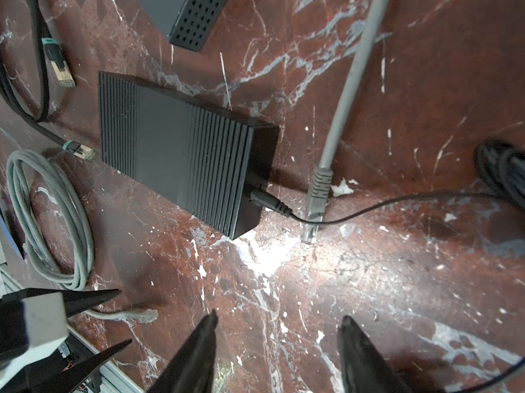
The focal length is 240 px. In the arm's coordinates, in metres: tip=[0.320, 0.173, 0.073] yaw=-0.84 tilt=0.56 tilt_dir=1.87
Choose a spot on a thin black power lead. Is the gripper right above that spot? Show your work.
Thin black power lead: pixel (271, 202)
Where the gripper would land: (323, 253)
Gap right in the image ≈ -0.027 m
Gap up in the image ≈ 0.032 m
Image right, in the arm's axes = (cos(yaw), sin(yaw)) = (cos(-0.84), sin(-0.84)) = (0.667, -0.745)
Image up, in the arm's axes = (-sin(yaw), cos(yaw)) = (0.745, 0.667)
Move = gap right * image right + gap up * image up = -0.027 * (0.667, -0.745) + 0.032 * (0.745, 0.667) = (0.006, 0.041) m
New position = tip + move = (0.320, 0.173) + (0.006, 0.041) = (0.326, 0.214) m
Length of the move = sqrt(0.006^2 + 0.041^2) = 0.041 m
Lined up (within 0.02 m)? 0.041 >= 0.02, so no
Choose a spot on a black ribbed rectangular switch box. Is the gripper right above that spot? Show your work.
Black ribbed rectangular switch box: pixel (179, 160)
Where the gripper would land: (323, 253)
Gap right in the image ≈ -0.089 m
Gap up in the image ≈ 0.053 m
Image right, in the arm's axes = (cos(yaw), sin(yaw)) = (cos(-0.84), sin(-0.84)) = (0.667, -0.745)
Image up, in the arm's axes = (-sin(yaw), cos(yaw)) = (0.745, 0.667)
Move = gap right * image right + gap up * image up = -0.089 * (0.667, -0.745) + 0.053 * (0.745, 0.667) = (-0.020, 0.102) m
New position = tip + move = (0.320, 0.173) + (-0.020, 0.102) = (0.300, 0.275) m
Length of the move = sqrt((-0.020)^2 + 0.102^2) = 0.104 m
Lined up (within 0.02 m)? 0.104 >= 0.02, so no
